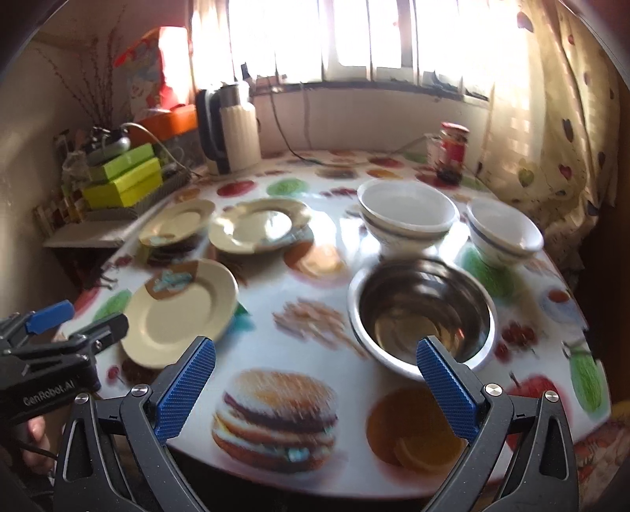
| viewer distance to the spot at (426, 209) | 10.1 in |
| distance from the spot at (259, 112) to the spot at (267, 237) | 21.7 in |
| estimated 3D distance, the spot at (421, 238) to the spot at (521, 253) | 5.0 in |
